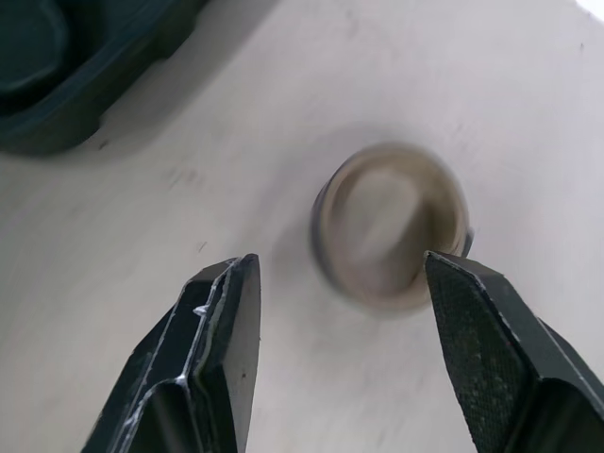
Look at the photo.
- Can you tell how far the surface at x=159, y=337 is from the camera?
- 2.5 in.
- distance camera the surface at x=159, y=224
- 4.8 in.
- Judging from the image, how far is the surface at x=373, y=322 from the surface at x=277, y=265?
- 1.5 in.
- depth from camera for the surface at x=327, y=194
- 4.9 in.
